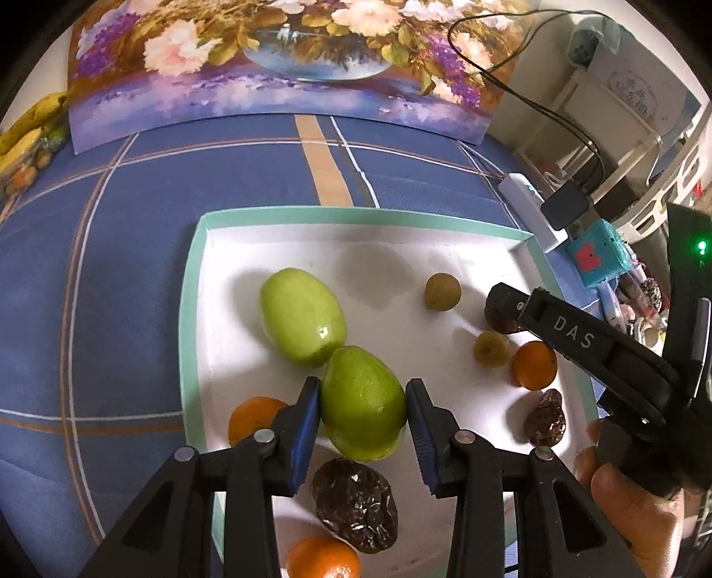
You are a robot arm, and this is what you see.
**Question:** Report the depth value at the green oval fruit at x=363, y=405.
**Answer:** It's about 0.09 metres away.

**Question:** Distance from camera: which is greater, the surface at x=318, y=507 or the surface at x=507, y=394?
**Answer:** The surface at x=507, y=394 is farther.

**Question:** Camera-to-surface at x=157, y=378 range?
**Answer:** It's roughly 0.12 metres from the lens.

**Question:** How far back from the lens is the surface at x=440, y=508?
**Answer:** Roughly 0.13 metres from the viewpoint.

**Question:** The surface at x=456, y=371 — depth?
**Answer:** Its depth is about 0.17 metres.

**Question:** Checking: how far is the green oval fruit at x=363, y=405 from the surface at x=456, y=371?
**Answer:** Just about 0.10 metres.

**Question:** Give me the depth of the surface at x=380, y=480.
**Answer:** The surface at x=380, y=480 sits about 0.11 metres away.

